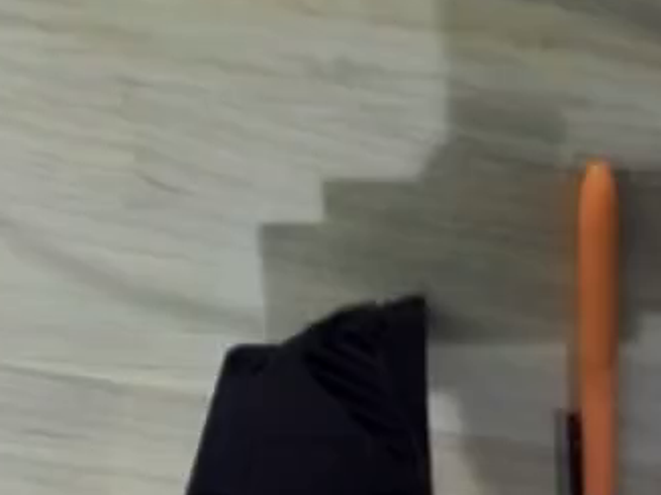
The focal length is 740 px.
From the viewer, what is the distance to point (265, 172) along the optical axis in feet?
0.631

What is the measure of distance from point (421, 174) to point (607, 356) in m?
0.075

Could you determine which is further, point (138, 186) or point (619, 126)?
point (138, 186)

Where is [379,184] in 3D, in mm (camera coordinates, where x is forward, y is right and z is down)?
(190, 13, -16)

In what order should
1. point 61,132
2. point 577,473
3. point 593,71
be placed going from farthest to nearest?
1. point 577,473
2. point 61,132
3. point 593,71

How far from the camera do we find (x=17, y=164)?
199 mm

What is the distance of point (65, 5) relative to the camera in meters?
0.179

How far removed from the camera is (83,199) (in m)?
0.201

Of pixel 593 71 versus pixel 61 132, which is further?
pixel 61 132

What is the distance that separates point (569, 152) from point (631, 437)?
0.098 m

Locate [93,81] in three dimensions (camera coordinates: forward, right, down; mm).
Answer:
(186, -56, -40)

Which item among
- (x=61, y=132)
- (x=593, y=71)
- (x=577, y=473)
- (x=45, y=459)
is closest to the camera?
(x=593, y=71)

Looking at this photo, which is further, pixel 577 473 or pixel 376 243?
pixel 577 473

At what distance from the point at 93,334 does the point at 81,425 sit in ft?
0.116

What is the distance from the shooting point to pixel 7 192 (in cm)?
20.3

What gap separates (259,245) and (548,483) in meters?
0.122

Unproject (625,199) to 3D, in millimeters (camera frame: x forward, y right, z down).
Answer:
(185, 77, -13)

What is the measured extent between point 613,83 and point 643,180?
2.8 centimetres

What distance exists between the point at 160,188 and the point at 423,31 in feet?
0.258

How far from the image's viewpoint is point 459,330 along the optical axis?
20.8cm

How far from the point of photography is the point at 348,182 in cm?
19.1

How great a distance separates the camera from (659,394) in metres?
0.212

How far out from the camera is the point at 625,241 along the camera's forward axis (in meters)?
0.190
